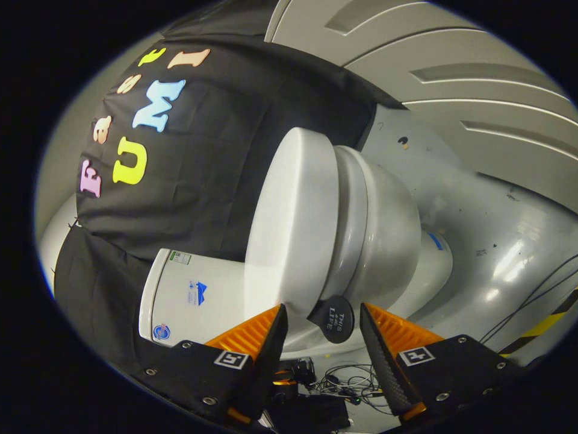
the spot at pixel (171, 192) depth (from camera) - 1.021 m
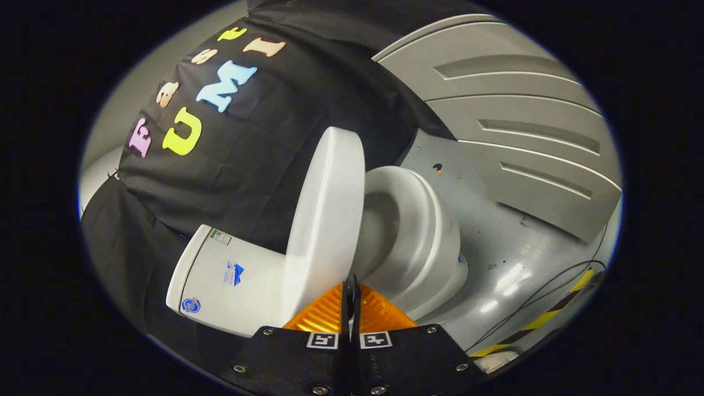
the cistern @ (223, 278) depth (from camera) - 0.345 m
